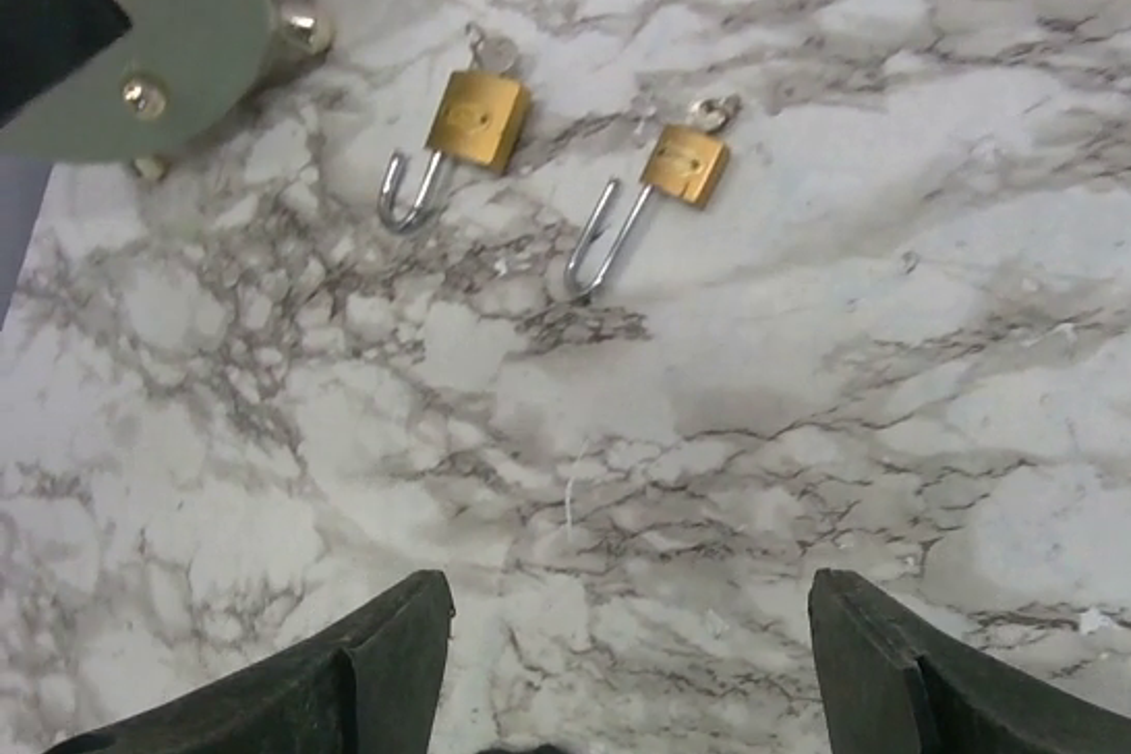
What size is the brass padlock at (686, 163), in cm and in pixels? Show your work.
Real span ≈ 2.8 cm
Edges: (671, 196), (702, 130)
Apparent span = √((702 − 671)² + (196 − 130)²) = 73 px
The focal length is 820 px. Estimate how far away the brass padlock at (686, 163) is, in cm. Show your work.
Distance = focal length × real span ÷ apparent span = 820 × 2.8 ÷ 73 = 31.5 cm
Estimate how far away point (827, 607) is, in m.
0.137
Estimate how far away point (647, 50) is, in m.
0.356
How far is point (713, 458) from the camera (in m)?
0.307
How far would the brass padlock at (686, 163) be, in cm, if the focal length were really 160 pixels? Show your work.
Distance = focal length × real span ÷ apparent span = 160 × 2.8 ÷ 73 = 6.1 cm
